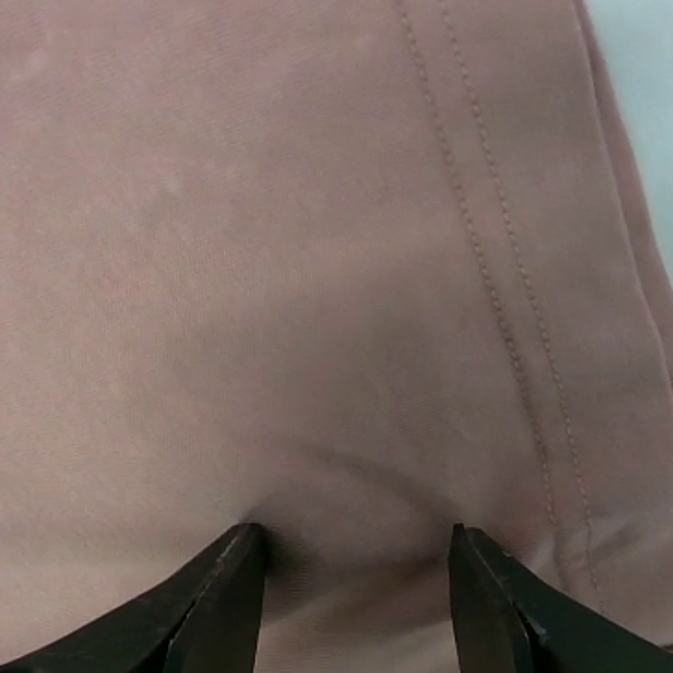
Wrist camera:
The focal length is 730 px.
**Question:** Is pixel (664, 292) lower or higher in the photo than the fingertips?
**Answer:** higher

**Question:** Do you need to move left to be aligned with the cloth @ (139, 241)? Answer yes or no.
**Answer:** yes

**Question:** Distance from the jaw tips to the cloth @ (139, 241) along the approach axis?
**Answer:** 3.4 centimetres

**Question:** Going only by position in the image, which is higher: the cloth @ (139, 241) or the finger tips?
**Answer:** the cloth @ (139, 241)

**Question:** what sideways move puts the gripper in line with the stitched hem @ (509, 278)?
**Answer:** right by 2.9 centimetres

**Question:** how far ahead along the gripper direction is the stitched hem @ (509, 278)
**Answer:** 2.9 centimetres

